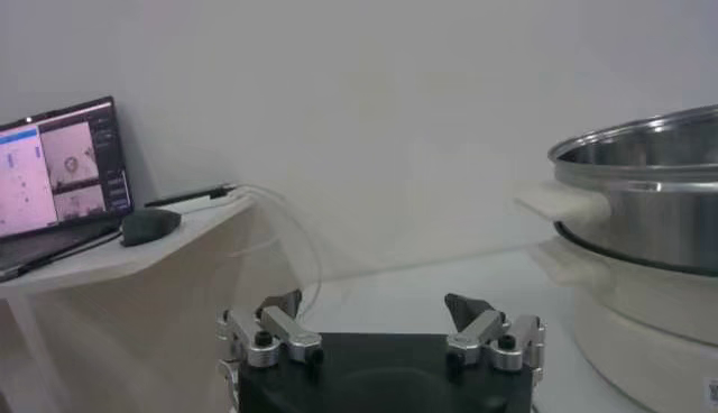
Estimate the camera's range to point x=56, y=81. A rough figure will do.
78 cm.
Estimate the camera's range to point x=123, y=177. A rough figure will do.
75 cm.
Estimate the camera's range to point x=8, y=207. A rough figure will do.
81 cm.
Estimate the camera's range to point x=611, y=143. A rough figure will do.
43 cm.
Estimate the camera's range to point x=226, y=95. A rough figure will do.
72 cm.
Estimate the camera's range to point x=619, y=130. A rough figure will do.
43 cm.
